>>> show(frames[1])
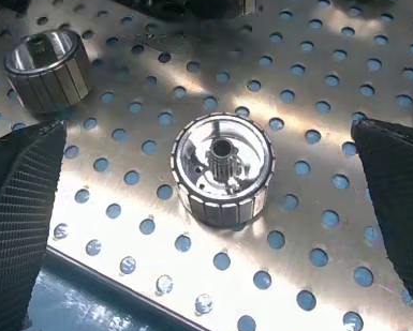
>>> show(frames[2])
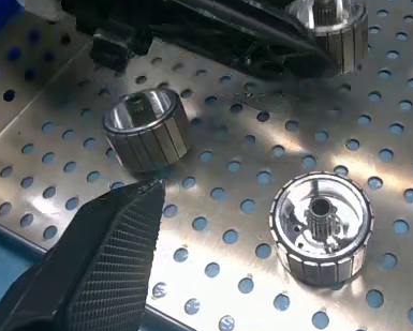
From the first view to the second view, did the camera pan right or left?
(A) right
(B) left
(B) left
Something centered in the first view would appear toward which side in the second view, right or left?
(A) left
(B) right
(B) right
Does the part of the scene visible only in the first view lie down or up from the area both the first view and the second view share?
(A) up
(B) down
(B) down
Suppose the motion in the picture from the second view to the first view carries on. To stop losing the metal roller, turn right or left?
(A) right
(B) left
(B) left
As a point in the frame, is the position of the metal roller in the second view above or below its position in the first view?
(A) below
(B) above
(A) below
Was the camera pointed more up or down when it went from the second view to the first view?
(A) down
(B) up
(A) down
